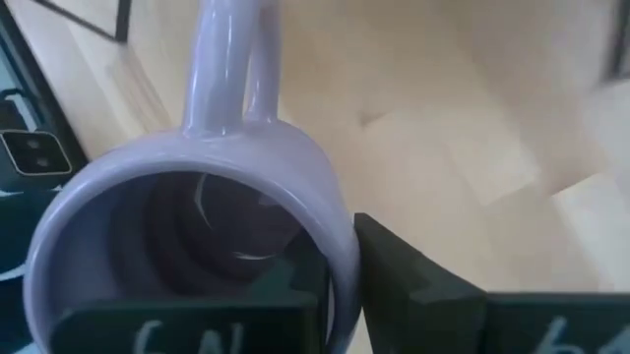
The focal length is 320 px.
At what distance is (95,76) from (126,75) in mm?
34

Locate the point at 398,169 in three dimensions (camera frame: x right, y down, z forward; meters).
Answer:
(0.067, -0.005, 0.254)

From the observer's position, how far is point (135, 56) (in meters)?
0.296

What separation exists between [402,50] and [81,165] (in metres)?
0.303

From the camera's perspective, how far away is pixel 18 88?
30.5 cm

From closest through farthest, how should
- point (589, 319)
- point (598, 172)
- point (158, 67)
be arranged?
1. point (589, 319)
2. point (598, 172)
3. point (158, 67)

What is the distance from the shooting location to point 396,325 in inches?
2.52

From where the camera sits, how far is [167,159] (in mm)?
74

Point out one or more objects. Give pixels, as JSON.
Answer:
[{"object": "lilac mug", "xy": [187, 236]}, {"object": "handle", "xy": [231, 68]}]

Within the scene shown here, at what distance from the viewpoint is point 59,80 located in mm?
311

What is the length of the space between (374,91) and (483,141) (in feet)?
0.303

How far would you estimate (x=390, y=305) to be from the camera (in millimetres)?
67

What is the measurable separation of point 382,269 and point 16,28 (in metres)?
0.438

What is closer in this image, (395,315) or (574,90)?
(395,315)

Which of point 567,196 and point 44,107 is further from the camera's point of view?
point 44,107

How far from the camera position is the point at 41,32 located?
31.4cm

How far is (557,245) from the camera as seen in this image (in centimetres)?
23.4

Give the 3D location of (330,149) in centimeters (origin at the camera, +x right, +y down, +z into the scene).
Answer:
(1.3, -2.2, 26.3)
